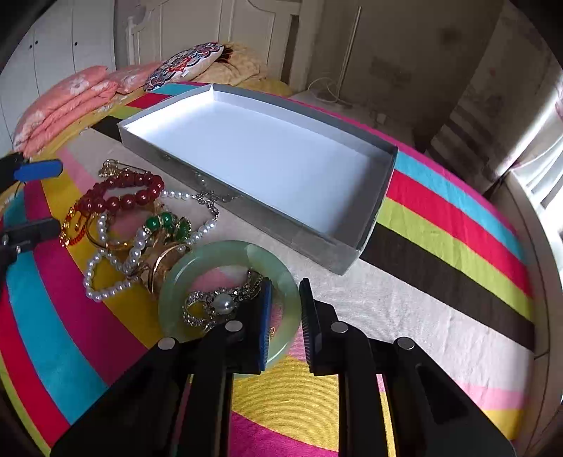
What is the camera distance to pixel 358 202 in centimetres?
18.1

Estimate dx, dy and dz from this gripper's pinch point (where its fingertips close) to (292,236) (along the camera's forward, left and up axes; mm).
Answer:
(7, -5, 34)

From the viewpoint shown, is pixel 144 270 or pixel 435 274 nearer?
pixel 144 270

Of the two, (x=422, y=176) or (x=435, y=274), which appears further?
(x=422, y=176)

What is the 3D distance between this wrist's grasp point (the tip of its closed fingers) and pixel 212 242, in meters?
0.059

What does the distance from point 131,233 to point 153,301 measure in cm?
5.9

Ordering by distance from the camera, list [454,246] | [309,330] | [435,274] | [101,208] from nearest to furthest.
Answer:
[309,330] < [101,208] < [435,274] < [454,246]

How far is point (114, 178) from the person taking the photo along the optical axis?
0.513ft

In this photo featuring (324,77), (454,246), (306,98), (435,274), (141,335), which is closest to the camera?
(141,335)

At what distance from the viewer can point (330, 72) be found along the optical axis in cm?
74.8

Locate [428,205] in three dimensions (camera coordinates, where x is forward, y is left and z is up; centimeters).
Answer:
(20.6, -16.7, 3.1)

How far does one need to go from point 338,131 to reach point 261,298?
21.7cm

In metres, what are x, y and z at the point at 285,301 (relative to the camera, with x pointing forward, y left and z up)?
(0.112, -0.001, -0.037)

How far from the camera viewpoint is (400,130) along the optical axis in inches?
27.55

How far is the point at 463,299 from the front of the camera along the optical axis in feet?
0.455

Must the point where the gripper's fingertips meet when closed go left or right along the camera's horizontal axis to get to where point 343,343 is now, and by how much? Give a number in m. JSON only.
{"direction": "right", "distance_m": 0.021}

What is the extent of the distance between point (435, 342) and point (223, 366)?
150 mm

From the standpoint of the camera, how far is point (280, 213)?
0.418ft

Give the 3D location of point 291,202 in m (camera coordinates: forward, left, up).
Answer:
(0.172, -0.007, 0.024)

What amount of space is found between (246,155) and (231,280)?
12.8 centimetres

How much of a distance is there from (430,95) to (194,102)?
0.905 m

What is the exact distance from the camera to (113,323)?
0.320ft

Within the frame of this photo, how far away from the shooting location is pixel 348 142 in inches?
9.20

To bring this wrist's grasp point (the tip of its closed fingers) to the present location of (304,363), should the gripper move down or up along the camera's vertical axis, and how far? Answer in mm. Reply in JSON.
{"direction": "down", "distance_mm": 37}

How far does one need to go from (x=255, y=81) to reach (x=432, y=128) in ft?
2.651

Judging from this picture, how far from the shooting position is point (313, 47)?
0.682 m
